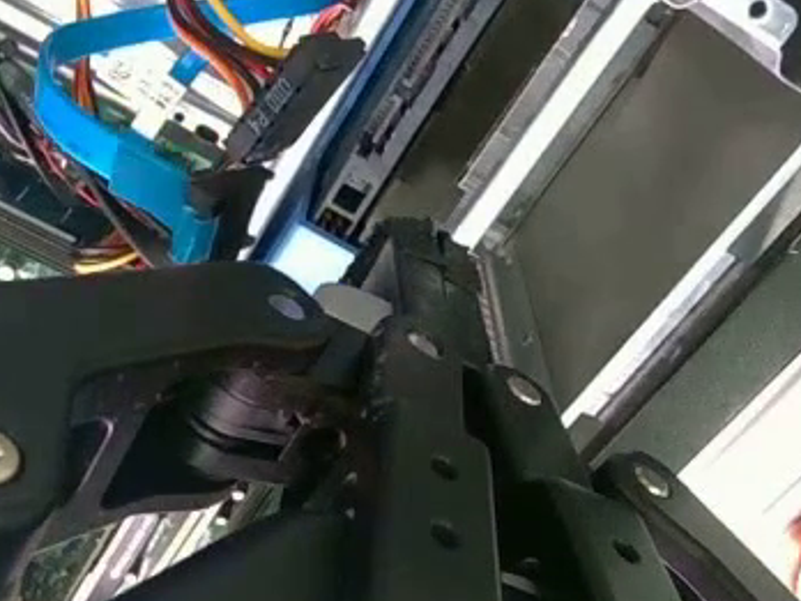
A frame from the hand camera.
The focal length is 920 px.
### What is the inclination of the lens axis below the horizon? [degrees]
61

